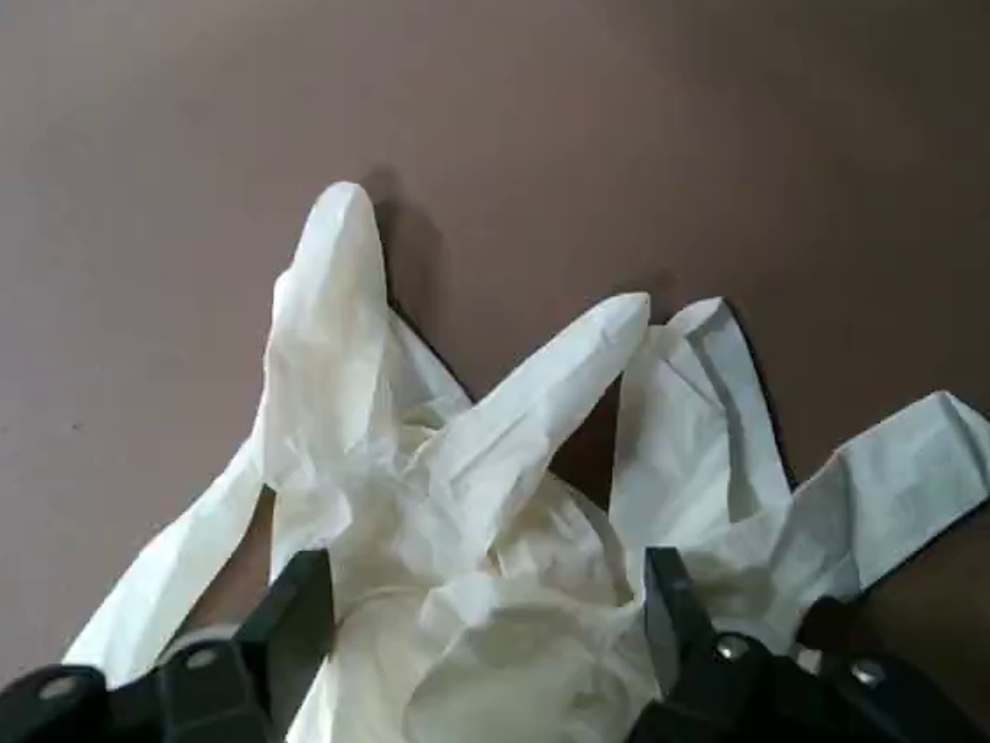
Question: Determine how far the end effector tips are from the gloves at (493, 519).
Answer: 1.8 centimetres

